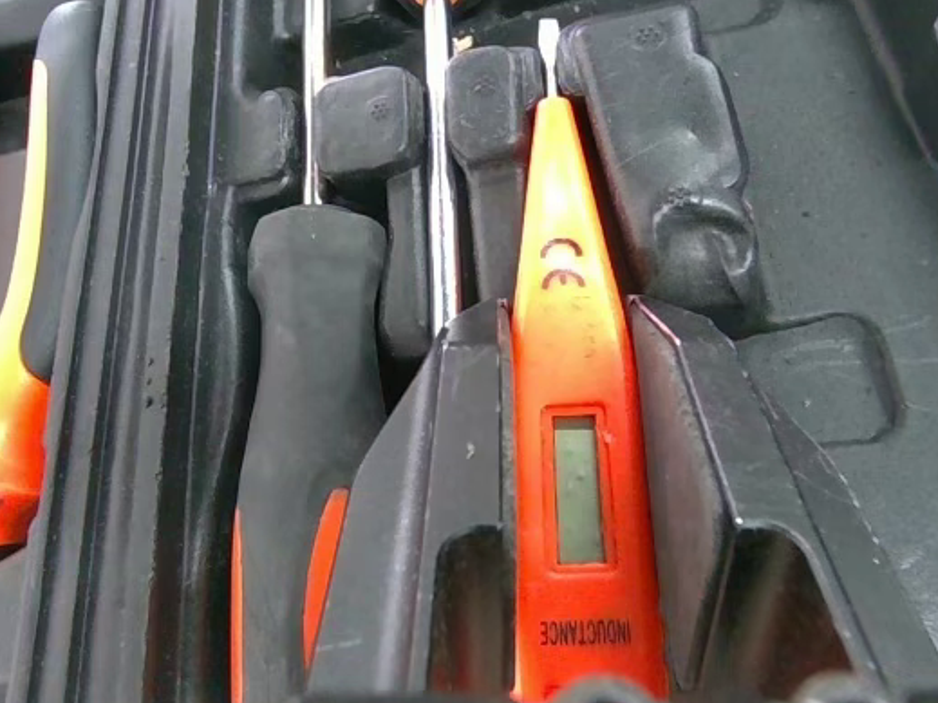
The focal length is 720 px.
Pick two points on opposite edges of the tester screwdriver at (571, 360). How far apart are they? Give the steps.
Real size ≈ 1.5 cm
Opposite edges: (514, 361), (633, 360)
Size in the image = √((633 - 514)² + (361 - 360)²) = 119 px
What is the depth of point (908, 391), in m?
0.101
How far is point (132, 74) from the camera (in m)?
0.126
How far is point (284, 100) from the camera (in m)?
0.124
